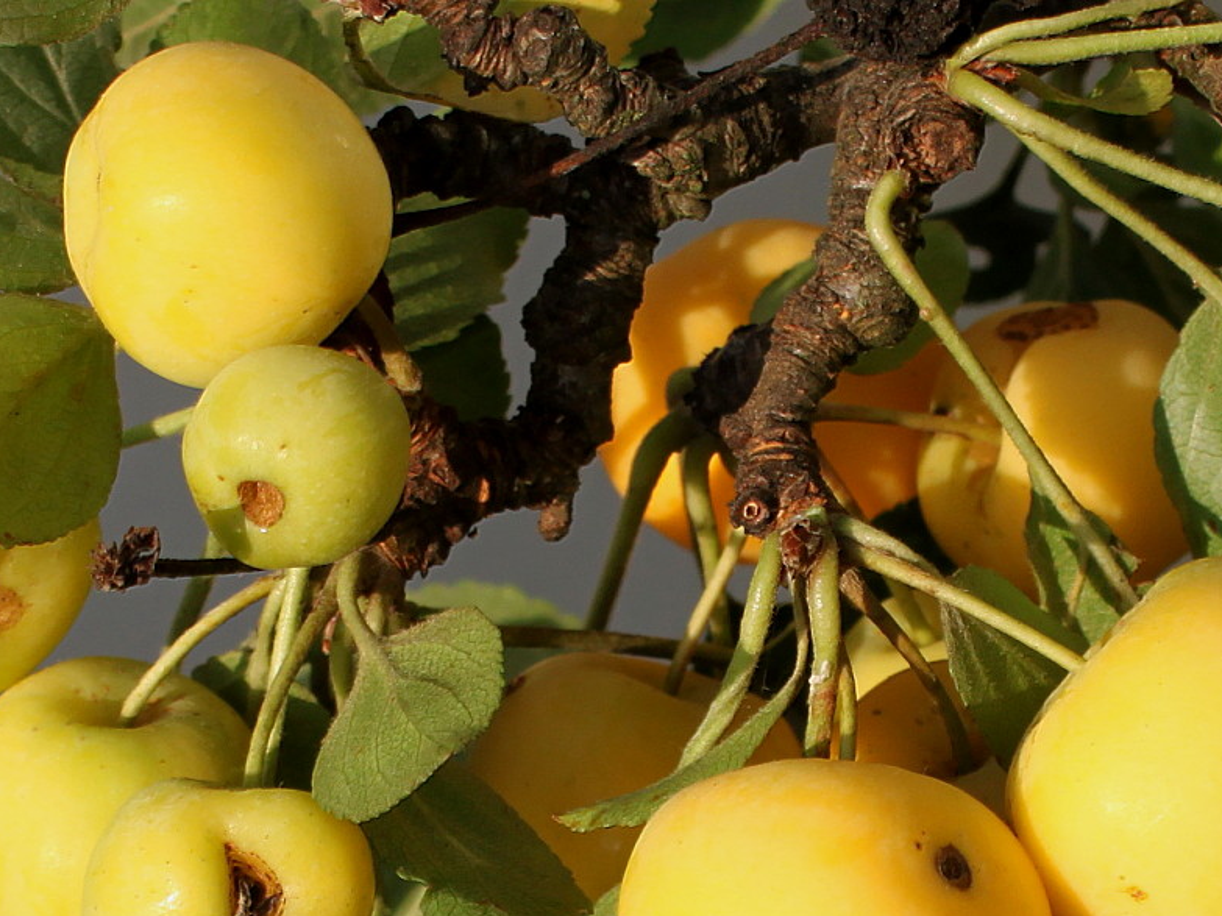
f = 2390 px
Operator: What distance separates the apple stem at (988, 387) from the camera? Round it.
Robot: 0.16 m
